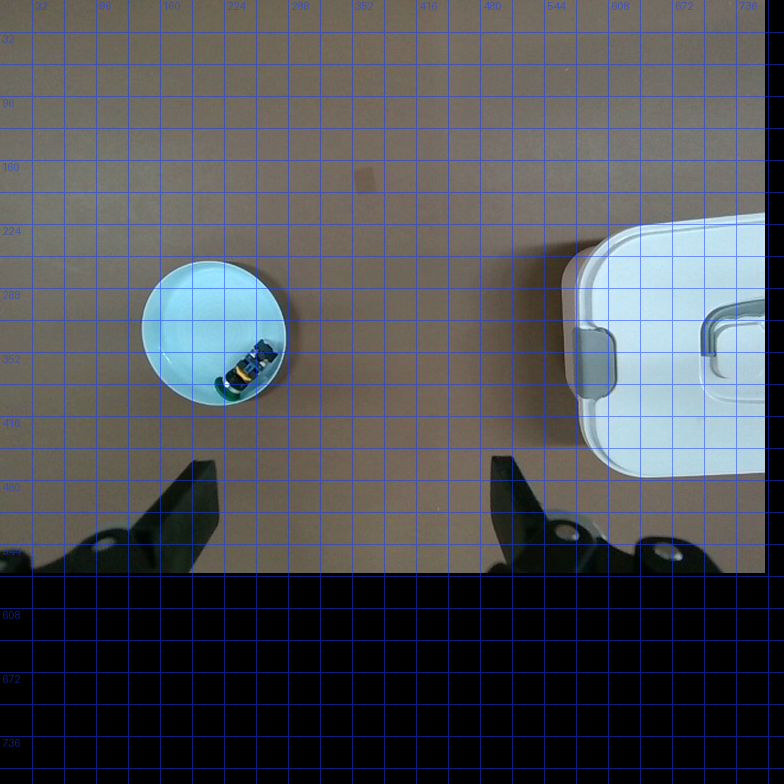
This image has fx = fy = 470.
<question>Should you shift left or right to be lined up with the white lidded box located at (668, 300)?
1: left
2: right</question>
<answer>2</answer>
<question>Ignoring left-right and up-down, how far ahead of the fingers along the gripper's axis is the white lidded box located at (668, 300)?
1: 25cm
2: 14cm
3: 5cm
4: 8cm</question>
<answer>1</answer>
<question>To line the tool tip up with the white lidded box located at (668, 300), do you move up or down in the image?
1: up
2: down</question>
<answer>1</answer>
